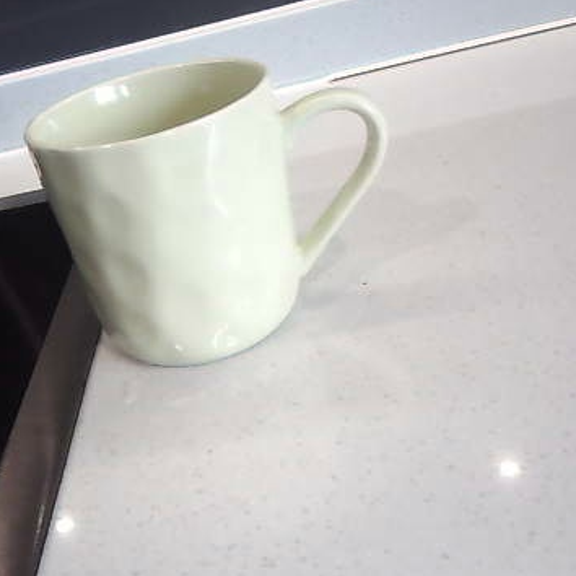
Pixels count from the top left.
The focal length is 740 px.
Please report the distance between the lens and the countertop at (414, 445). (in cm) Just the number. 22.4
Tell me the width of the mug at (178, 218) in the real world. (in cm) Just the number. 12.3
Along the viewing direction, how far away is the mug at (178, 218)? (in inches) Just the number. 9.7
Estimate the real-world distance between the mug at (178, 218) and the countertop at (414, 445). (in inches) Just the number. 4.1
